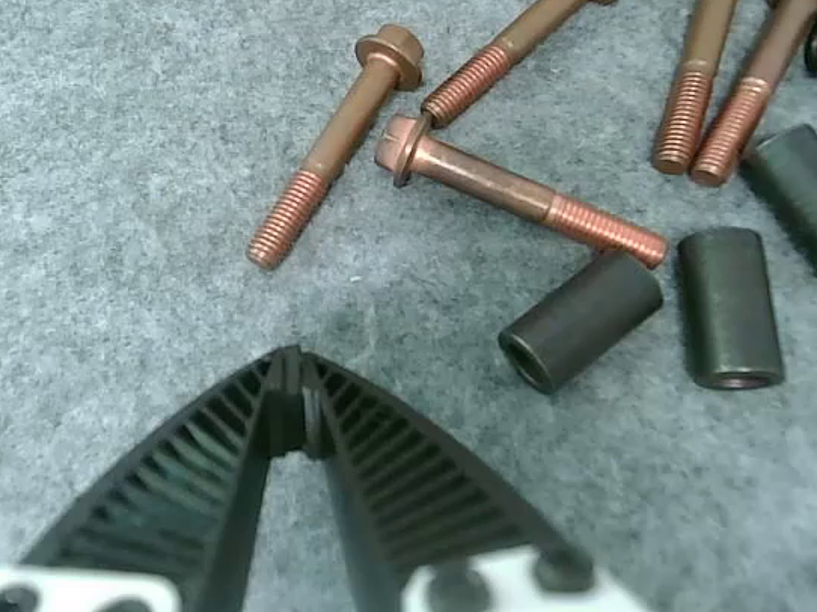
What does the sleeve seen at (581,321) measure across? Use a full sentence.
The true width of the sleeve seen at (581,321) is 1.7 cm.

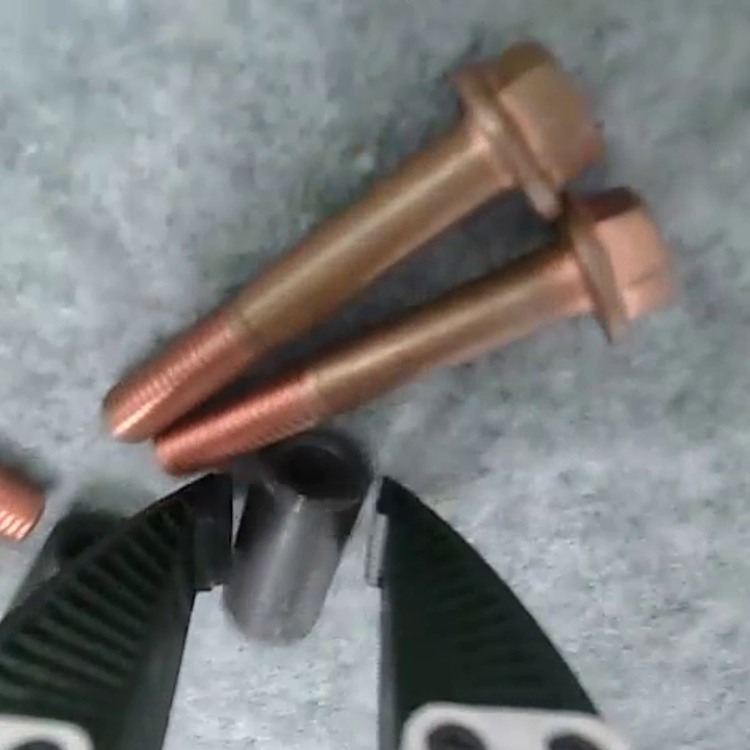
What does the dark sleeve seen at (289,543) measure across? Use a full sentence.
The true width of the dark sleeve seen at (289,543) is 1.7 cm.

